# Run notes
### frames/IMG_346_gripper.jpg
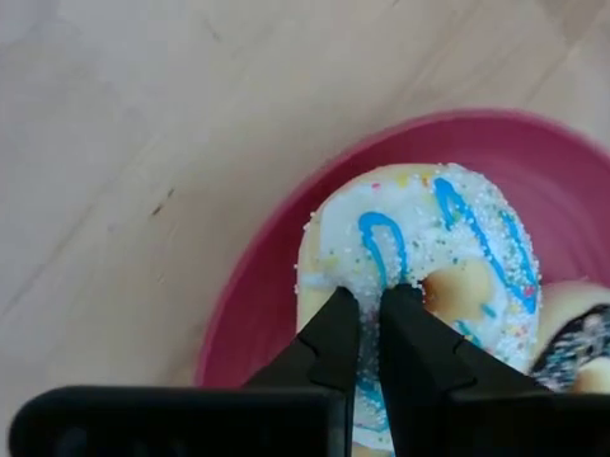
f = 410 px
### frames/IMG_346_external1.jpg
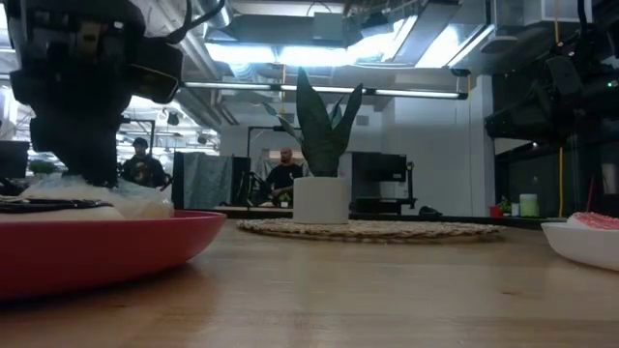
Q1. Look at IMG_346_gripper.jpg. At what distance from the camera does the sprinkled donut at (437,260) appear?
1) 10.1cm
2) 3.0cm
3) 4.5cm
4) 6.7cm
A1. 1)

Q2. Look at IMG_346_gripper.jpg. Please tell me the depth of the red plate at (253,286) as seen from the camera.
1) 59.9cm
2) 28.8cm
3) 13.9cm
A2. 3)

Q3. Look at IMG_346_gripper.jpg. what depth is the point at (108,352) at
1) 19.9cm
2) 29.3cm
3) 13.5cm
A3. 3)

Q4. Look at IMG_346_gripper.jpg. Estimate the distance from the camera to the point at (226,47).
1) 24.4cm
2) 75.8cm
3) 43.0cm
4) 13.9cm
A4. 4)

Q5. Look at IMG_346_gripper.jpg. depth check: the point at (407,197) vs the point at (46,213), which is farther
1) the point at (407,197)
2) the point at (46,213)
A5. 2)

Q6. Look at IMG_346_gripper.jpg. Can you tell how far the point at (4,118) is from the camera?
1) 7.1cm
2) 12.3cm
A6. 2)

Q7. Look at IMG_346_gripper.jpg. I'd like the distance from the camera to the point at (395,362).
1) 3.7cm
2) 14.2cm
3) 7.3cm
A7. 3)

